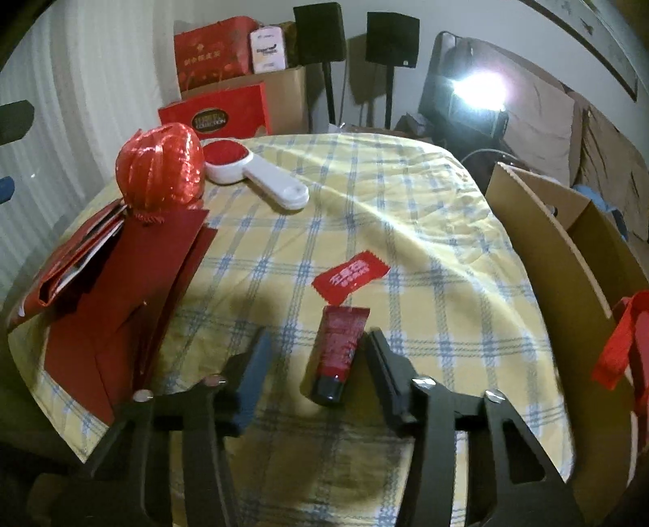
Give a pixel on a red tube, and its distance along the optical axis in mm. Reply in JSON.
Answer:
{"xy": [340, 353], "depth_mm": 120}

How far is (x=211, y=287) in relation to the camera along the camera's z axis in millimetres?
160

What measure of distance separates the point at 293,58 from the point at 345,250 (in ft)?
2.699

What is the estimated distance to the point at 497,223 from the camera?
0.192 meters

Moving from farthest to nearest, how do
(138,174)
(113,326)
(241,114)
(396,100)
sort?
(396,100) → (241,114) → (138,174) → (113,326)

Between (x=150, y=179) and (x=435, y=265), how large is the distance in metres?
0.239

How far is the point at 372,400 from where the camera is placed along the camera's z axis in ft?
0.356

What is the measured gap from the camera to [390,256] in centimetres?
16.6

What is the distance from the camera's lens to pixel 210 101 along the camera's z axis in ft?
1.759

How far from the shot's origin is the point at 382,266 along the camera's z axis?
0.162 m

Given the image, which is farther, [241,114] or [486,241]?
[241,114]

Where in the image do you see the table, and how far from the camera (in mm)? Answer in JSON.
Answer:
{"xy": [405, 211], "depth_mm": 207}

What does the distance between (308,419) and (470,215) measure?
0.214 m

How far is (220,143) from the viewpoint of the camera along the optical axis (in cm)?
28.0

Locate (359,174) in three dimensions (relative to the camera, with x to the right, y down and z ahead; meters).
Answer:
(0.043, -0.100, 0.249)

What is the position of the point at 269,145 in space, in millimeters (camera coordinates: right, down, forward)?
(-64, -163, 296)

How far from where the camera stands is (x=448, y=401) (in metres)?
0.062

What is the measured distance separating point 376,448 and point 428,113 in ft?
3.770

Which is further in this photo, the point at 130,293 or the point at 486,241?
the point at 486,241
